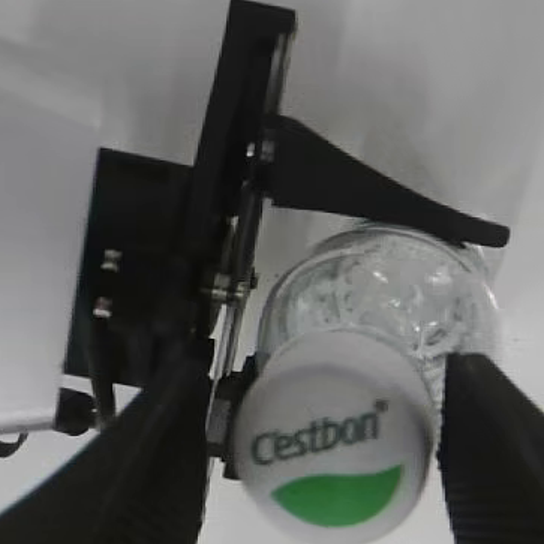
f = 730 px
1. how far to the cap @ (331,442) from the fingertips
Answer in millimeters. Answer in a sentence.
The gap between the jaw tips and the cap @ (331,442) is about 13 mm.
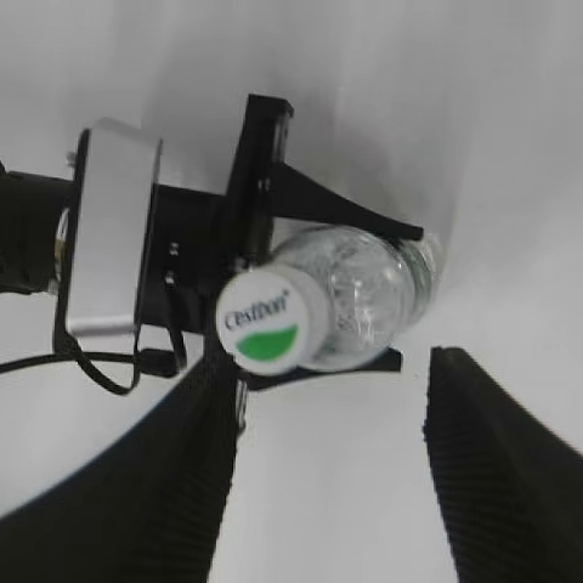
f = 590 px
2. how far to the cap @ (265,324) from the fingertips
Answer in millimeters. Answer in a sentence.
The gap between the jaw tips and the cap @ (265,324) is about 55 mm.
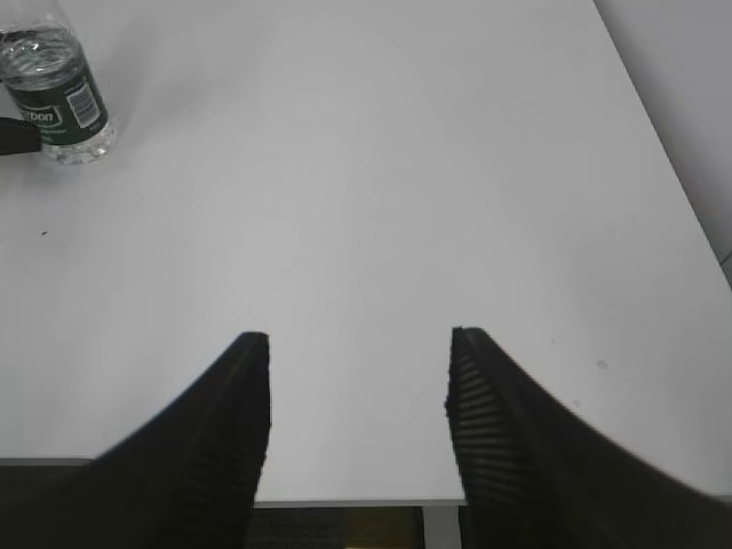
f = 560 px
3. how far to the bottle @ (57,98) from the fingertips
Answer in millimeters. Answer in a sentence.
The gap between the jaw tips and the bottle @ (57,98) is about 416 mm.
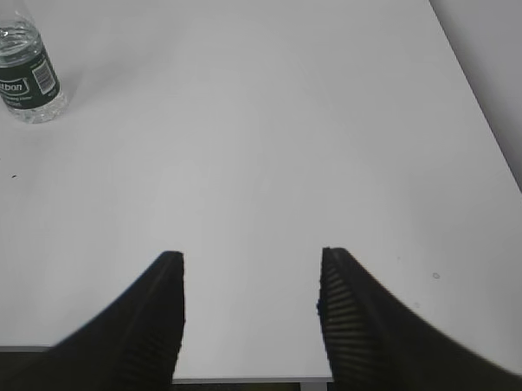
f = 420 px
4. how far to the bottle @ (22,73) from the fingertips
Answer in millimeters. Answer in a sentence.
The gap between the jaw tips and the bottle @ (22,73) is about 416 mm.
